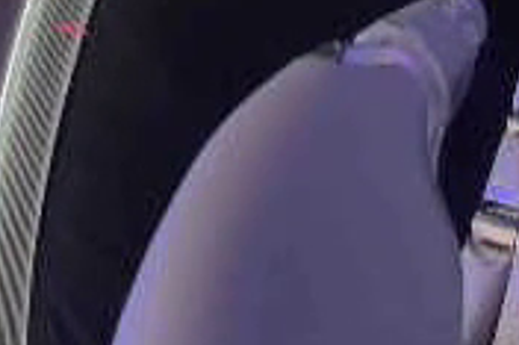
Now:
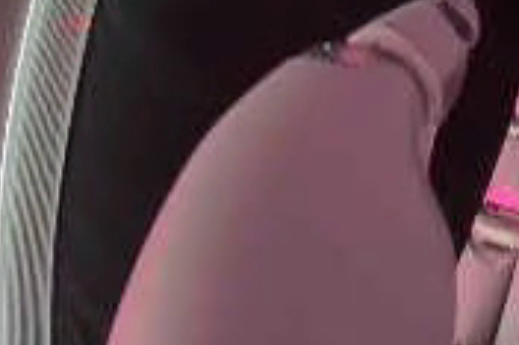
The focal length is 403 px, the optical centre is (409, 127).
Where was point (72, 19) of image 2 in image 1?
[68, 20]
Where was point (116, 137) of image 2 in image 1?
[105, 145]
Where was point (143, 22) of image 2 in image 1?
[139, 33]
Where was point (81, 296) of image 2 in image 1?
[59, 296]
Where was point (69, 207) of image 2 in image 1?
[54, 206]
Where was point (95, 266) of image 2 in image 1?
[77, 270]
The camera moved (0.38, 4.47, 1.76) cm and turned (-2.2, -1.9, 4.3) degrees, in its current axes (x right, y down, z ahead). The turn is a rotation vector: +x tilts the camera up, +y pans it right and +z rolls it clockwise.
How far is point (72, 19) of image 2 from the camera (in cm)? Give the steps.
Match in image 1: (68, 20)
Lens distortion: too large to triangulate
Depth ≈ 110.7 cm
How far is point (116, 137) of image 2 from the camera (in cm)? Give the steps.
Match in image 1: (105, 145)
Lens distortion: too large to triangulate
Depth ≈ 96.4 cm
